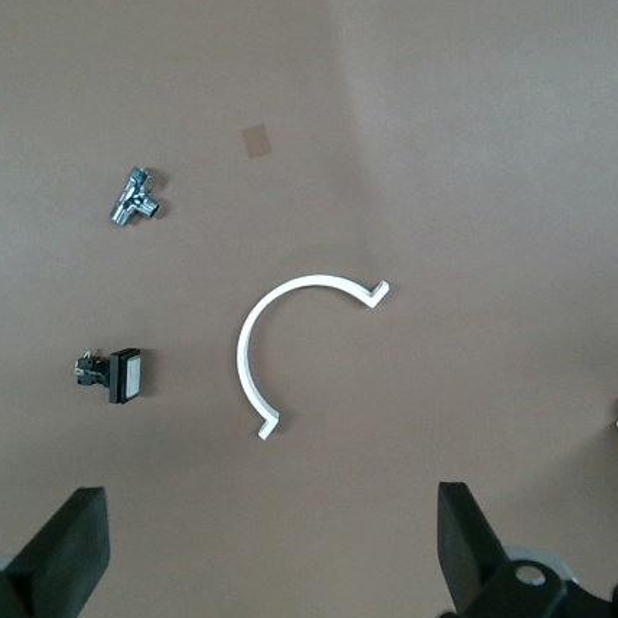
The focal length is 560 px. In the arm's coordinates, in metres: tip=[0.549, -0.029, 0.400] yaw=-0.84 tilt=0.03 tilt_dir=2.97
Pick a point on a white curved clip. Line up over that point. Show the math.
White curved clip: at (321, 279)
Going straight down, the gripper lands at: (311, 302)
Gap right in the picture ≈ 0.011 m
Gap up in the picture ≈ 0.025 m
Picture right, in the arm's axes = (cos(yaw), sin(yaw)) = (cos(-0.84), sin(-0.84)) = (0.667, -0.745)
Picture up, in the arm's axes = (-sin(yaw), cos(yaw)) = (0.745, 0.667)
Move = gap right × picture right + gap up × picture up = 0.011 × (0.667, -0.745) + 0.025 × (0.745, 0.667) = (0.026, 0.008) m
Goal = tip + move = (0.549, -0.029) + (0.026, 0.008) = (0.575, -0.021) m
Distance to move = √(0.026² + 0.008²) = 0.027 m
Already lined up (within 0.02 m)? 0.027 ≥ 0.02, so no
